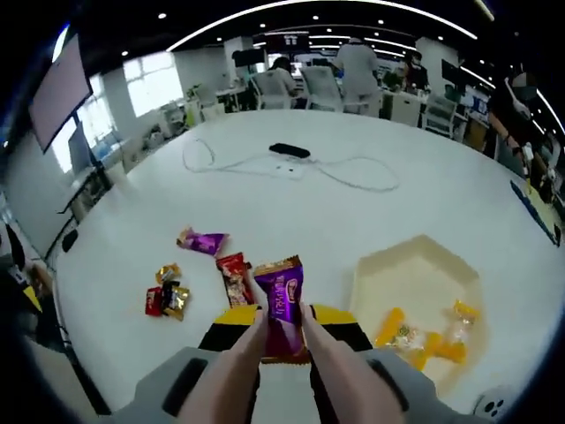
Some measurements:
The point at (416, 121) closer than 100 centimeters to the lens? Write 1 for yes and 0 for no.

0

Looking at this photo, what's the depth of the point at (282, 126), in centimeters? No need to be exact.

63 centimeters

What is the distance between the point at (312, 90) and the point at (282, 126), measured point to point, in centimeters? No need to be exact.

124 centimeters

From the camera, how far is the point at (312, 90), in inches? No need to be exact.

57 inches

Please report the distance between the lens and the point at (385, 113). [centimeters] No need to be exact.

206 centimeters

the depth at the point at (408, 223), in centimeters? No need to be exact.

26 centimeters

